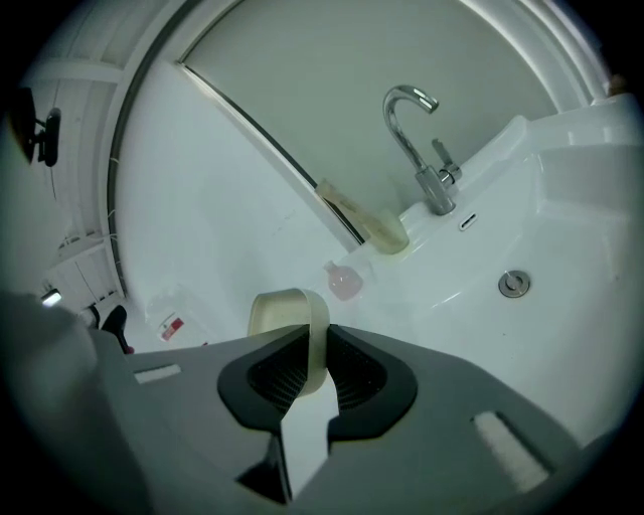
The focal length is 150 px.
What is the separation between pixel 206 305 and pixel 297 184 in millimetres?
808

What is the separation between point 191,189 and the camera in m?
0.46

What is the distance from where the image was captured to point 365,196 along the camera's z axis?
51.5 centimetres

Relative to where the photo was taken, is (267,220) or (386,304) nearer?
(386,304)

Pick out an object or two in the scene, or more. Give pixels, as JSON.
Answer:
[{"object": "dish", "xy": [293, 319]}]

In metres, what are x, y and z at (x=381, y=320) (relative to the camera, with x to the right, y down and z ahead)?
(0.105, 0.121, 0.251)

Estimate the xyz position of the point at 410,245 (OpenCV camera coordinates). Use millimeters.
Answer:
(185, -16, 300)

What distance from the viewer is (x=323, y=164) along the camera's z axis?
0.50 meters

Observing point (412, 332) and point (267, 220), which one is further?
point (267, 220)

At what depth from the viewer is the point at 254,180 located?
40.3 centimetres

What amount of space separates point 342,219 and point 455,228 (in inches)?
14.03

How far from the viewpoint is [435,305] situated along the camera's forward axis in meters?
0.20

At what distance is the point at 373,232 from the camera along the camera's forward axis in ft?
1.02

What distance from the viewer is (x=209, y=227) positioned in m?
0.50

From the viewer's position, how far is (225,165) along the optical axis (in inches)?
15.86

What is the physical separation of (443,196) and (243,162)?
537 millimetres

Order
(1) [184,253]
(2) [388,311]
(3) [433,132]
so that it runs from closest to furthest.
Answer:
(2) [388,311] < (3) [433,132] < (1) [184,253]

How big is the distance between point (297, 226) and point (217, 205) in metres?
0.31
